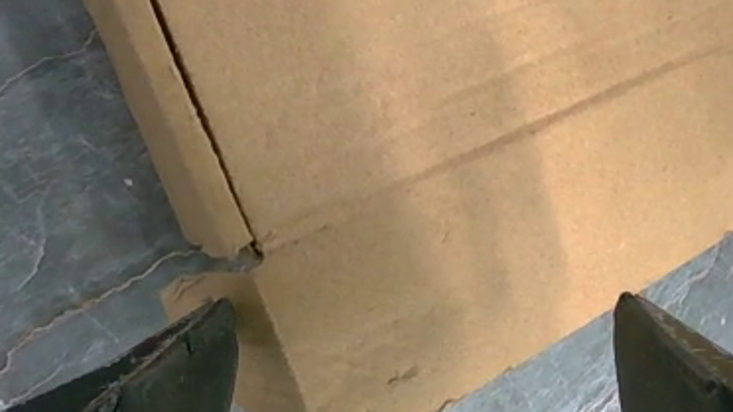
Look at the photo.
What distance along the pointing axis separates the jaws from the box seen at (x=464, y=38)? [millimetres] 48 millimetres
